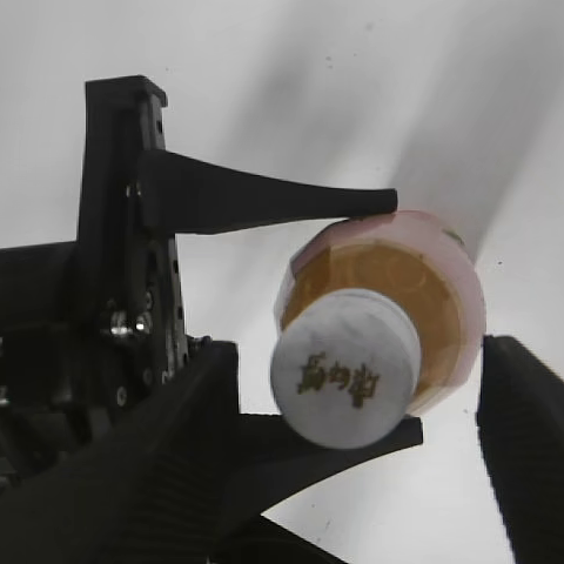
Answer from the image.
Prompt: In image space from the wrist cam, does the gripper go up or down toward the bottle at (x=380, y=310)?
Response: Move the hand up.

